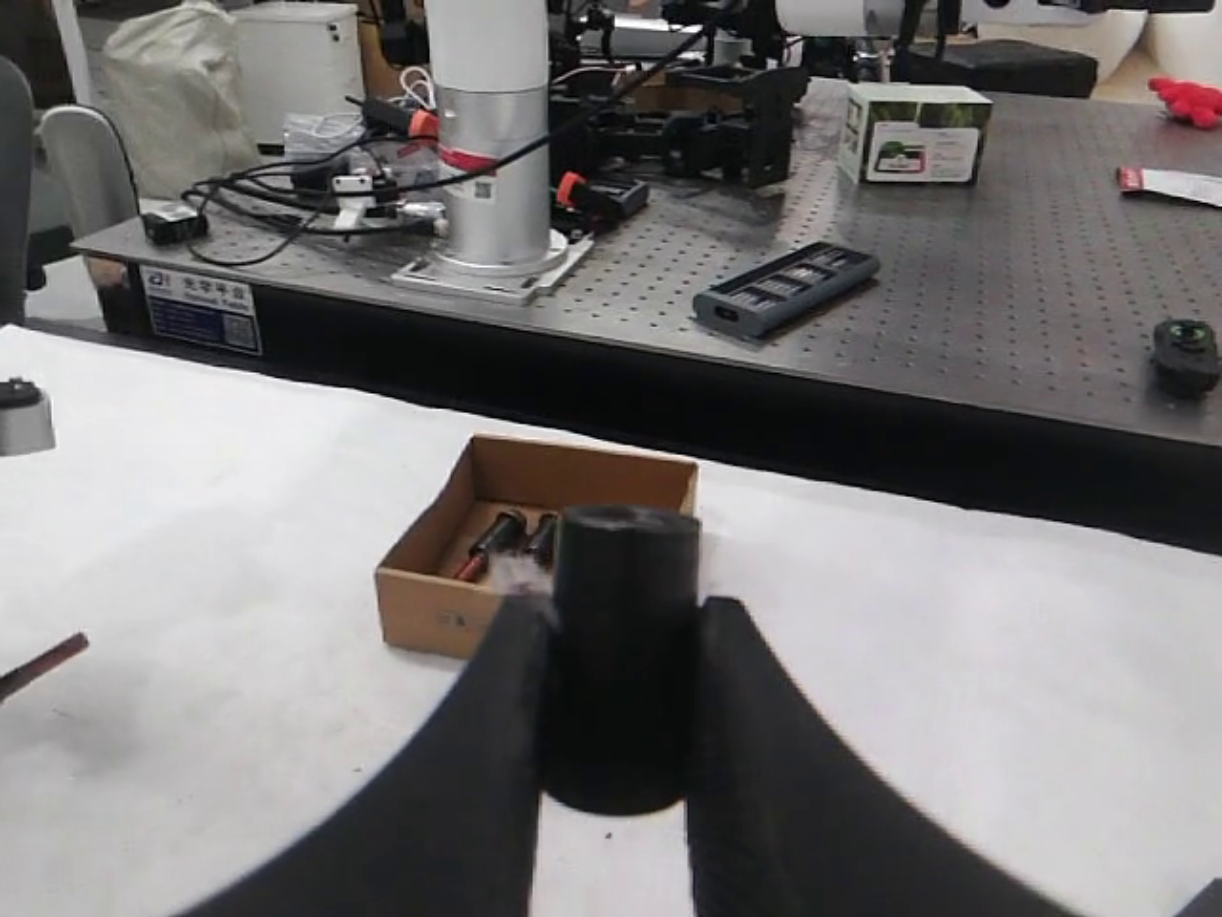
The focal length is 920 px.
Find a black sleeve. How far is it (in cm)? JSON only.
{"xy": [625, 564], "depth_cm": 10.8}
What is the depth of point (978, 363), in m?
0.700
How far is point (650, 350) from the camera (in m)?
0.711
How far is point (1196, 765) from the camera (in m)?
0.449
